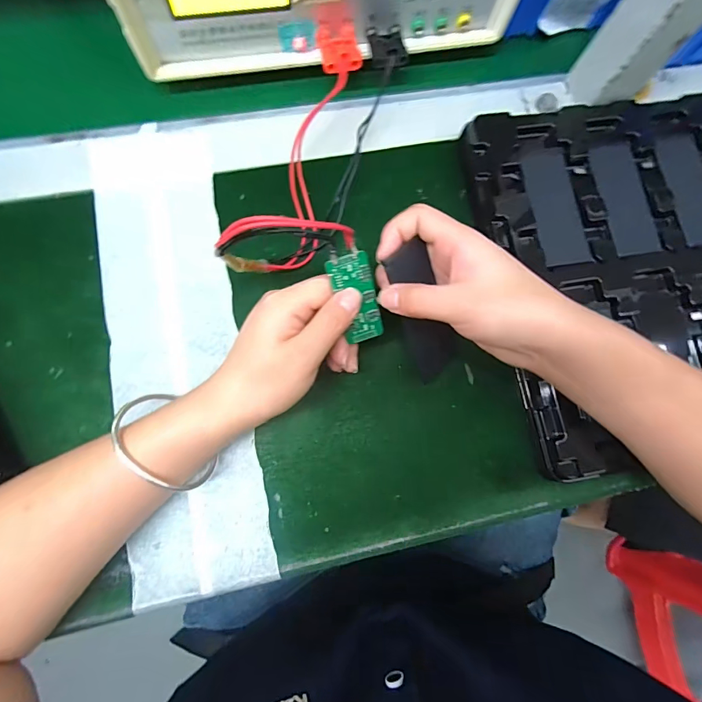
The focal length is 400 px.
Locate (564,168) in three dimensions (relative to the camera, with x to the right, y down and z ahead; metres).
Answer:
(0.168, -0.144, 0.316)

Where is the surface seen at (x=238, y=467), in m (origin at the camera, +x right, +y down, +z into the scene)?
(-0.078, 0.081, 0.275)

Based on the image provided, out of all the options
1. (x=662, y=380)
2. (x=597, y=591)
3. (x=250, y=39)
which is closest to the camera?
(x=662, y=380)

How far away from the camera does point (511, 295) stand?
0.216m

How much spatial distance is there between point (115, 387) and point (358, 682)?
0.245 metres

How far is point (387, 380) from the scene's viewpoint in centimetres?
29.4

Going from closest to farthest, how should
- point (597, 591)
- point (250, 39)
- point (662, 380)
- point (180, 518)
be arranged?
point (662, 380)
point (180, 518)
point (250, 39)
point (597, 591)

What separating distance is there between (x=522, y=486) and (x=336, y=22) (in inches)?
14.64

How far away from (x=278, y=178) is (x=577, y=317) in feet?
0.782

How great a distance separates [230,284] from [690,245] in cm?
35.6

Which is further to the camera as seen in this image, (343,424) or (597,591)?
(597,591)

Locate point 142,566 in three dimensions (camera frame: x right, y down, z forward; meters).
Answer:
(-0.136, 0.140, 0.259)

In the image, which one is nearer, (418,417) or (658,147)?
(418,417)

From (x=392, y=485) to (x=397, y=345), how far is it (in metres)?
0.100

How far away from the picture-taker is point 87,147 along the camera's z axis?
1.014 feet

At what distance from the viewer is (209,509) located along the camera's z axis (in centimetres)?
26.9

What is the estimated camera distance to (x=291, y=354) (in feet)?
0.726

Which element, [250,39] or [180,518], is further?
[250,39]

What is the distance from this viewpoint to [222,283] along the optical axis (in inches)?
11.67

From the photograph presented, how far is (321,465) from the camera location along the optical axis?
0.918 feet

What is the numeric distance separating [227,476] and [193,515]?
0.032m

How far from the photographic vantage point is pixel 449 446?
293 millimetres

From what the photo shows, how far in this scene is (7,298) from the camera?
281 mm
